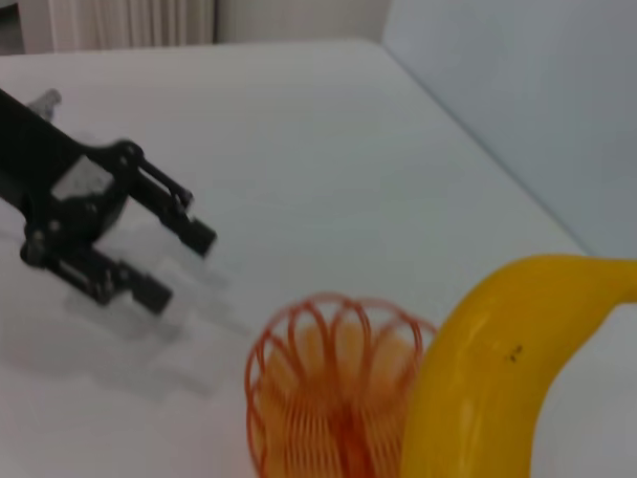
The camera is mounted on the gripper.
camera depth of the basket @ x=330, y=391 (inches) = 14
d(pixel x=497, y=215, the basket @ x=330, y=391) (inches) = 9
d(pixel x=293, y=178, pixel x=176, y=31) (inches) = 36
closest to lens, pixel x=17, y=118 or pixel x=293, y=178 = pixel x=17, y=118
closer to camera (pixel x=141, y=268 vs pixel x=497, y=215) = pixel x=141, y=268
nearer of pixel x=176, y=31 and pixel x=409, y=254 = pixel x=409, y=254
